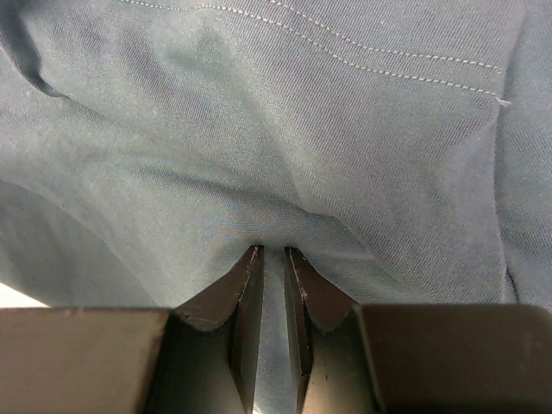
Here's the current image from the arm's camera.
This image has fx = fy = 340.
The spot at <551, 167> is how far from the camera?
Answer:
about 4.3 inches
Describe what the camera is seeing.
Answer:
A crumpled piece of grey-blue fabric fills most of the view, with folds and lines of pale stitching near the top. Two dark gripper fingers reach in from the bottom edge, with their tips close together over the cloth. A small bright patch shows at the lower left.
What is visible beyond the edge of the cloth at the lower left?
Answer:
Only a small, bright white patch of the background can be seen there.
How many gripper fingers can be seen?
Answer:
Two gripper fingers.
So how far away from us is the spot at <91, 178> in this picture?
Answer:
about 7.1 inches
